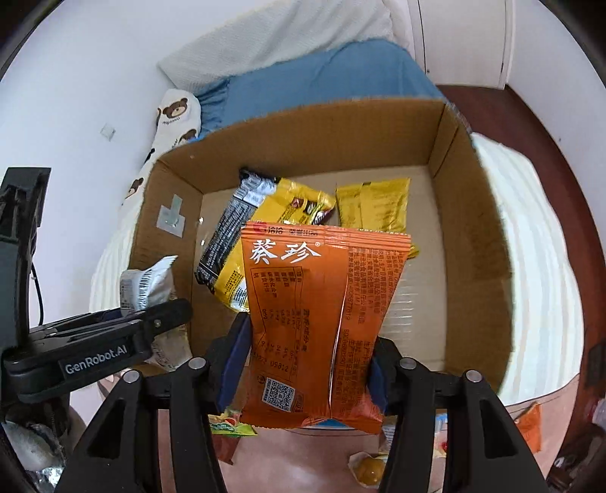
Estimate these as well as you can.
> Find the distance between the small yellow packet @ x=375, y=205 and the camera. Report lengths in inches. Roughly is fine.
10 in
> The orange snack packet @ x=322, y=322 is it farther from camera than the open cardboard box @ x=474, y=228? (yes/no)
no
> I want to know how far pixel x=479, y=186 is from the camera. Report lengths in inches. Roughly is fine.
6 in
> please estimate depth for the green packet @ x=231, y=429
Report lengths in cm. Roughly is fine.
26 cm
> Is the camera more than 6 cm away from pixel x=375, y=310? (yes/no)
yes
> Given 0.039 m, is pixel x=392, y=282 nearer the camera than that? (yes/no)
no
